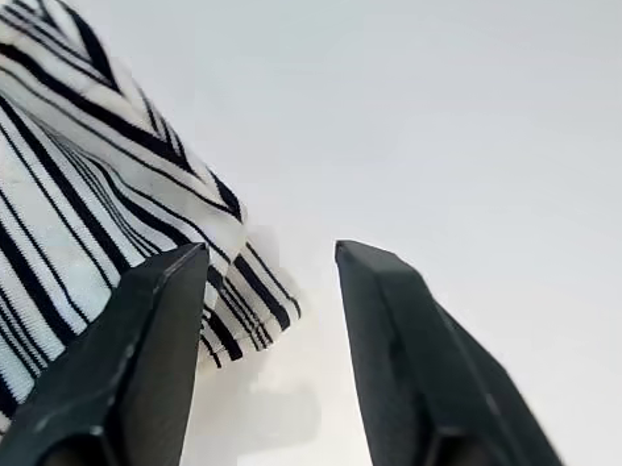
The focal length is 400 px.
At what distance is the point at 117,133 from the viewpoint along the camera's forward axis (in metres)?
0.127

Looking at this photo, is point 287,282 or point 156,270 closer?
point 156,270

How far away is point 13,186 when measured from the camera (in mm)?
118

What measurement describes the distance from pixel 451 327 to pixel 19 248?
4.75 inches

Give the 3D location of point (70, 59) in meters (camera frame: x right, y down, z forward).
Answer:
(-0.078, -0.056, 0.124)

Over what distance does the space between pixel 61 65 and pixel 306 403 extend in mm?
137

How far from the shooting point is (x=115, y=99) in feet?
0.416

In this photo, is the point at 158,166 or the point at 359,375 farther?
the point at 158,166

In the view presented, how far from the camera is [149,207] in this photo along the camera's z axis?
0.426 feet

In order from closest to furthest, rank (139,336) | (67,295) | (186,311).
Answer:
1. (139,336)
2. (186,311)
3. (67,295)

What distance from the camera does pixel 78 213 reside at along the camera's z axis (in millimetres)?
123

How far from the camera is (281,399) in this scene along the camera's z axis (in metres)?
0.131

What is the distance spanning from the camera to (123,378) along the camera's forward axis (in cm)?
5.5

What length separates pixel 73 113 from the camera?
125mm

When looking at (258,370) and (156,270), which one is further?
(258,370)

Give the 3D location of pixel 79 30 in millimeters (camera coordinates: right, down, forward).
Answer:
(-77, -67, 126)

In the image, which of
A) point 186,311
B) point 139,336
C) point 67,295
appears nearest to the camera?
point 139,336

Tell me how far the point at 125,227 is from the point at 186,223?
0.020 metres

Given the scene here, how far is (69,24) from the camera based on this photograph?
12.6 centimetres

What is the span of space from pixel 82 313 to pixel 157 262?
5.3cm

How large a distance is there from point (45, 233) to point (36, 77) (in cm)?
5.1

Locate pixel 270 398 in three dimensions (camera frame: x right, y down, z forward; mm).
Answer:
(-13, 54, 130)
